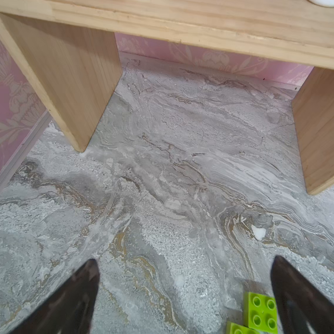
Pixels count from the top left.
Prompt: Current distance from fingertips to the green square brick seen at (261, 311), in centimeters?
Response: 19.2 cm

